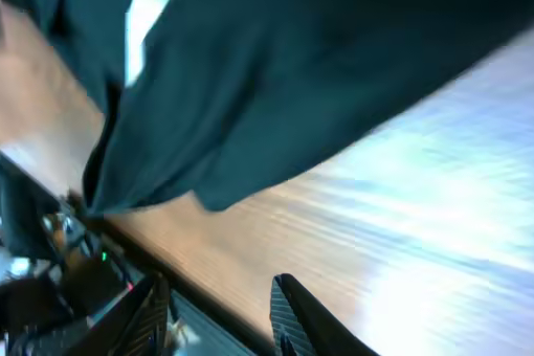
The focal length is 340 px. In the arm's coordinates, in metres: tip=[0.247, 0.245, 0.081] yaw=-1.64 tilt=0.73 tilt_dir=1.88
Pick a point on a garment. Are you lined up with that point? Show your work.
Garment: at (289, 61)
Going straight down, the gripper lands at: (352, 147)
Gap right in the image ≈ -0.036 m
Gap up in the image ≈ 0.030 m
Image right, in the arm's axes = (cos(yaw), sin(yaw)) = (cos(-1.64), sin(-1.64)) = (-0.069, -0.998)
Image up, in the arm's axes = (-sin(yaw), cos(yaw)) = (0.998, -0.069)
Move = gap right · image right + gap up · image up = -0.036 · (-0.069, -0.998) + 0.030 · (0.998, -0.069) = (0.032, 0.034) m
Target = tip + move = (0.247, 0.245) + (0.032, 0.034) = (0.279, 0.279) m
Length of the move = √(0.032² + 0.034²) = 0.047 m
Lined up (within 0.02 m)? 0.047 ≥ 0.02, so no
